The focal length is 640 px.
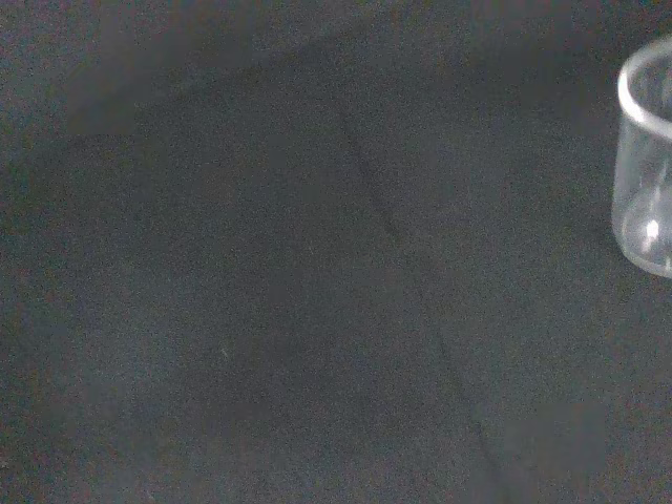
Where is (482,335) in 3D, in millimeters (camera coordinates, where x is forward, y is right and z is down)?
(262, 58, 34)

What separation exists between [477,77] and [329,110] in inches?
3.38

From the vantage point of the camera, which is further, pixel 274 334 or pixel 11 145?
pixel 11 145

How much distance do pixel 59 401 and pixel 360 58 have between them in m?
0.257

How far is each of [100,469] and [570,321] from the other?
0.203 meters

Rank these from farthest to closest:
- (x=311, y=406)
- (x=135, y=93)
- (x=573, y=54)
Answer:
(x=135, y=93)
(x=573, y=54)
(x=311, y=406)

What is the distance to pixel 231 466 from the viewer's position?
257 millimetres

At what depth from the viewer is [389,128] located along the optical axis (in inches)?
13.92

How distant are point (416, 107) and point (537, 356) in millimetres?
166

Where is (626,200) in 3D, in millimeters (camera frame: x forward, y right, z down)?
(258, 114, -21)

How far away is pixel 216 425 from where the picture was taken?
0.269 m

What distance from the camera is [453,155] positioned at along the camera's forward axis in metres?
0.328

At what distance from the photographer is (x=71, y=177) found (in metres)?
0.401

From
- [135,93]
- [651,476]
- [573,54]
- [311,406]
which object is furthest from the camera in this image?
[135,93]

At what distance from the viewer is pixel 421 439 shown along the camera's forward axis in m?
0.243

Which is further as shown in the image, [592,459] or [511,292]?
[511,292]

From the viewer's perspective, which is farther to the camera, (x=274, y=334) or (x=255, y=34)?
(x=255, y=34)

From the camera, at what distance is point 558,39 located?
0.361 m

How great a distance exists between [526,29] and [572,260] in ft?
0.549

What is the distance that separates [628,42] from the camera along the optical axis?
1.132 feet

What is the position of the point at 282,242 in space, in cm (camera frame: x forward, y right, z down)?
(32.3, -2.8, -0.6)

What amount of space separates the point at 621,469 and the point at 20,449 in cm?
24.7

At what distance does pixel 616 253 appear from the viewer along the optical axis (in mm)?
268
